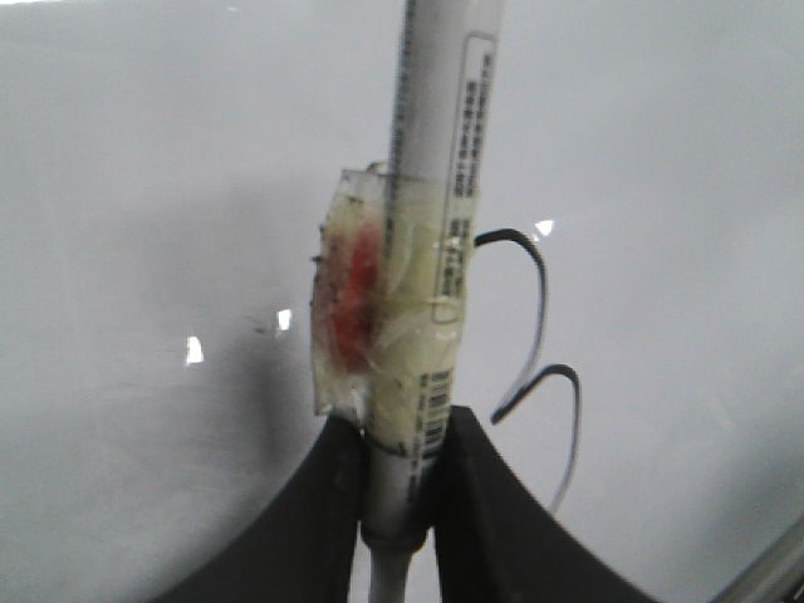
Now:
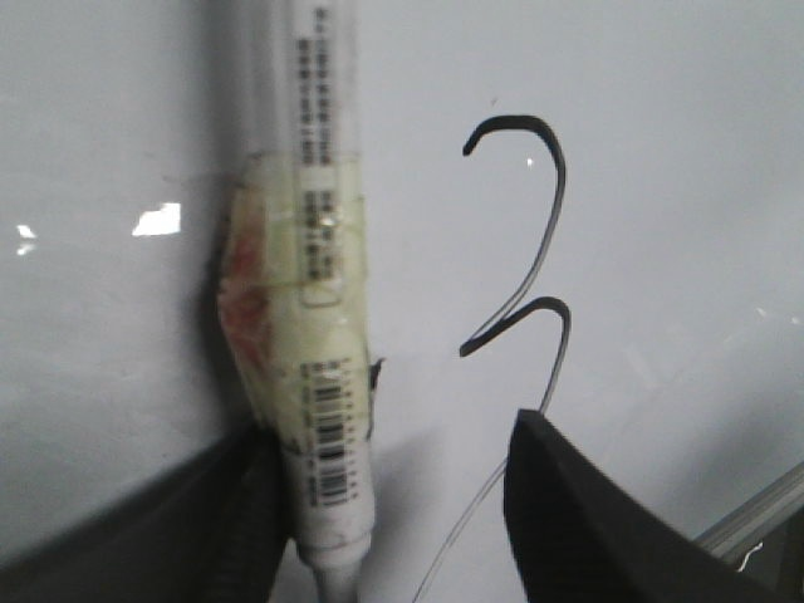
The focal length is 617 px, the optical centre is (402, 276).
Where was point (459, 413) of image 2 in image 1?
hidden
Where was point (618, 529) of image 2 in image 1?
on the gripper
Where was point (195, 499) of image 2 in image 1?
on the gripper
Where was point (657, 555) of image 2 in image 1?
on the gripper
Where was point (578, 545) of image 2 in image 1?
on the gripper
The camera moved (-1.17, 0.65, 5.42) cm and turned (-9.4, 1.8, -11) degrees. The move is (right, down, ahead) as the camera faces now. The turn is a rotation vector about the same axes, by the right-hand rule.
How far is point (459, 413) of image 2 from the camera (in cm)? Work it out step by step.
Match in image 1: hidden, so can't triangulate
Estimated depth ≈ 14.5 cm
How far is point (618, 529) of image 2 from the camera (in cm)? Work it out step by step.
Match in image 1: it moves with the camera, so can't triangulate
Estimated depth ≈ 8.1 cm
